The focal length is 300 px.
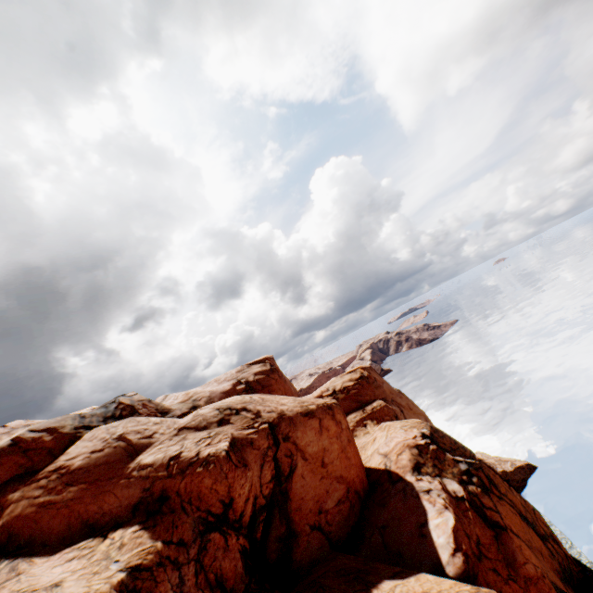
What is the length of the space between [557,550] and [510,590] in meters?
12.4

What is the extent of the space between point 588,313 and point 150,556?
98158 mm

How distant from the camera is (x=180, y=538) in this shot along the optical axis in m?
15.3

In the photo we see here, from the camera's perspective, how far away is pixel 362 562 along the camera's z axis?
54.3ft

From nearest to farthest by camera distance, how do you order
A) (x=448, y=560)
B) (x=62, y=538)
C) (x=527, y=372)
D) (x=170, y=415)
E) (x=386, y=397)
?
(x=62, y=538) < (x=448, y=560) < (x=170, y=415) < (x=386, y=397) < (x=527, y=372)

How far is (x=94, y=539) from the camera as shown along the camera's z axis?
14.8m

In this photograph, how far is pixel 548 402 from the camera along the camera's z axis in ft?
158

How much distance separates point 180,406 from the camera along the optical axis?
2642cm

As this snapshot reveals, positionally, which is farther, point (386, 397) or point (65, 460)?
point (386, 397)

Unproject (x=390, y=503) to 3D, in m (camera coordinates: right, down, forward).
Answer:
(6.92, 15.25, 21.83)

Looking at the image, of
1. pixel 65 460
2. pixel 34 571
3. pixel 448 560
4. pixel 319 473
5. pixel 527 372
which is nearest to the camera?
pixel 34 571

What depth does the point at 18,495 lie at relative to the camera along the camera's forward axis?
16.5 metres

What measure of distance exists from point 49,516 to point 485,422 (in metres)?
59.8

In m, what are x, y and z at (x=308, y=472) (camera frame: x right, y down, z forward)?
(0.86, 12.96, 21.89)

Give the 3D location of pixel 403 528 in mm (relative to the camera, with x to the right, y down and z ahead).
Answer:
(7100, 15399, 19672)

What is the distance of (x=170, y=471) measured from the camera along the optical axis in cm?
1767

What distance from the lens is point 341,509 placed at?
71.7ft

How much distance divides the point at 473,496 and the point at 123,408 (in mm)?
27085

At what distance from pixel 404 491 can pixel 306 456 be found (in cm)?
759

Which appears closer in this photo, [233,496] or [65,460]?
[233,496]

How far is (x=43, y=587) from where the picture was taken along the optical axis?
1147 centimetres

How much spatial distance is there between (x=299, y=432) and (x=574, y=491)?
32.1 metres

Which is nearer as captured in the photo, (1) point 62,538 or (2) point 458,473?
(1) point 62,538
